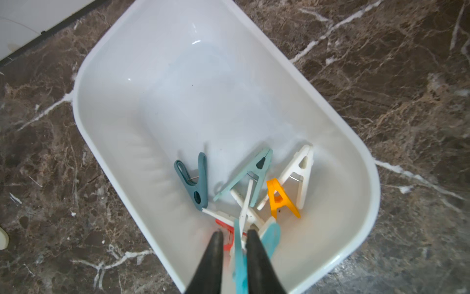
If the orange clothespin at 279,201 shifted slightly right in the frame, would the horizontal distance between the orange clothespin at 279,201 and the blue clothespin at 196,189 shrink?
no
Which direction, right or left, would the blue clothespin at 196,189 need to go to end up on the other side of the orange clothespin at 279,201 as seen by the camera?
right
